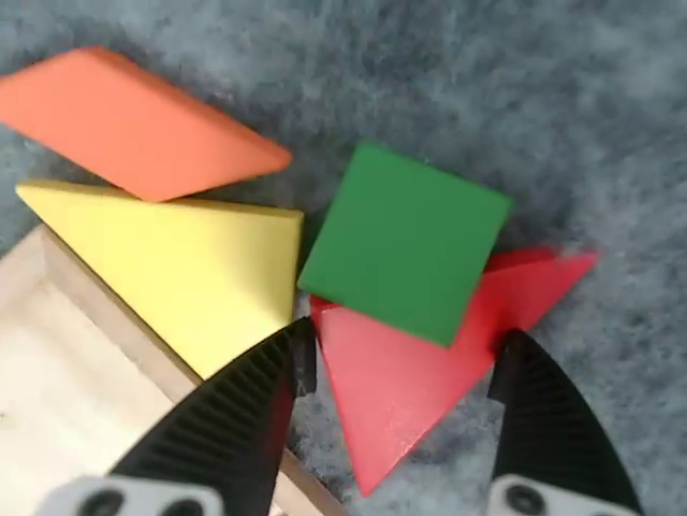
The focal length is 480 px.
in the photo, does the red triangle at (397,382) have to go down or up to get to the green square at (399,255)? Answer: up
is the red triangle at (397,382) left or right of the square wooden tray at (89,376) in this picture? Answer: right
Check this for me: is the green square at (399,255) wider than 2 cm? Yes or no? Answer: Yes.
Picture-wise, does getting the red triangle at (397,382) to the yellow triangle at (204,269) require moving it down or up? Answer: up
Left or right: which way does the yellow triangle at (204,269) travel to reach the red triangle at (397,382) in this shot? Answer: right
